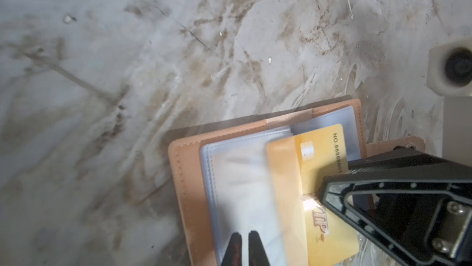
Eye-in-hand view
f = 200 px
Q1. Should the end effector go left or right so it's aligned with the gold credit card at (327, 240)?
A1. right

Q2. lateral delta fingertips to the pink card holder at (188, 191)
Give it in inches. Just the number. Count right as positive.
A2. -1.1

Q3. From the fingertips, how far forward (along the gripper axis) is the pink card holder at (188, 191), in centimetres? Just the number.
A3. 1.3

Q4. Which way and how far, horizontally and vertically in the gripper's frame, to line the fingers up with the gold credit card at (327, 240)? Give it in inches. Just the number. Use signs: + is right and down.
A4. [2.1, 1.1]

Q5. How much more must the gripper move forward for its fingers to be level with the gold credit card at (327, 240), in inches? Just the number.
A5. 0.9

